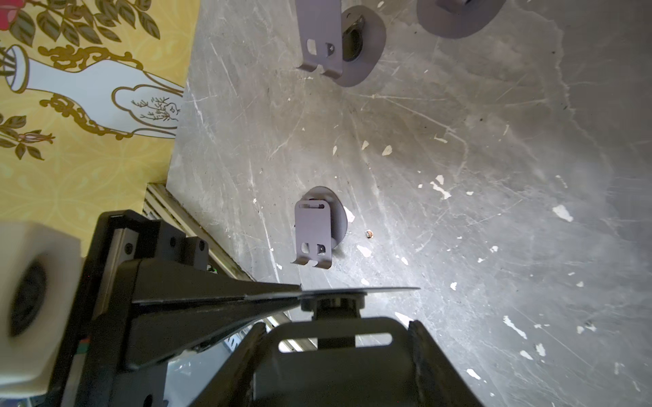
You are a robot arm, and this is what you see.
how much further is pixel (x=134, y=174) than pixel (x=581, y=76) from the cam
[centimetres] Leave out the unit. 34.9
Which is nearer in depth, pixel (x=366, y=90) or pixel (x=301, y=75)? pixel (x=366, y=90)
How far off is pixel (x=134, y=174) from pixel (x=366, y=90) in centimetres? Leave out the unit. 57.2
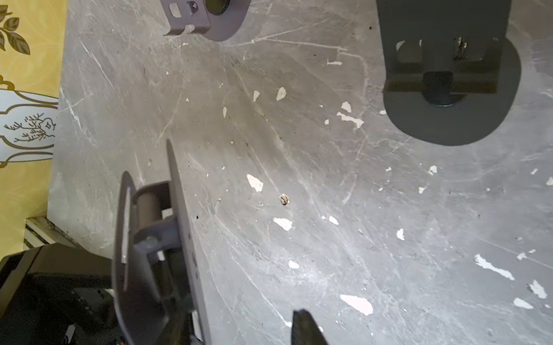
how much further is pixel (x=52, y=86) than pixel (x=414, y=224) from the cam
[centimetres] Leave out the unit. 29.3
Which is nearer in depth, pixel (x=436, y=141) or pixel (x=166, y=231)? pixel (x=166, y=231)
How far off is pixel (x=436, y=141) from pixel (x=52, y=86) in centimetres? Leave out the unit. 64.7
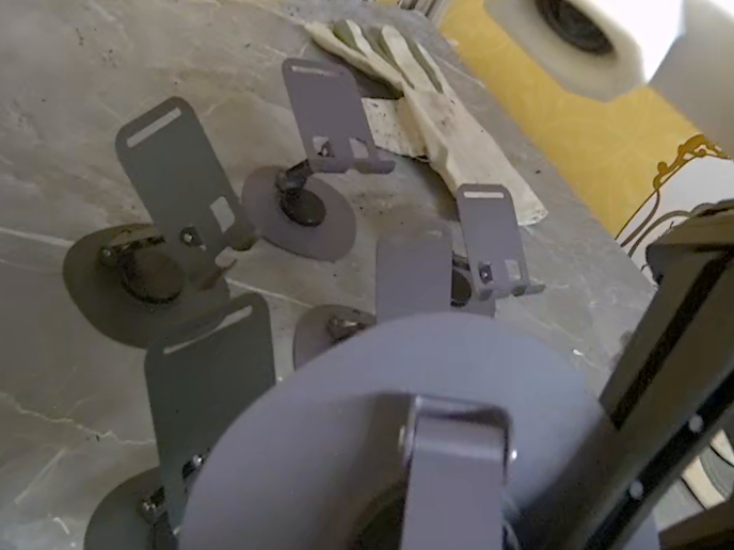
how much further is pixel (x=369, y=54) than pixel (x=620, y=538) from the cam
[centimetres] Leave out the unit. 59.1
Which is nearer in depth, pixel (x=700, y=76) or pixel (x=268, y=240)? pixel (x=700, y=76)
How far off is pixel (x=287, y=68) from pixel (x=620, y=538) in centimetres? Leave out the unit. 42.0
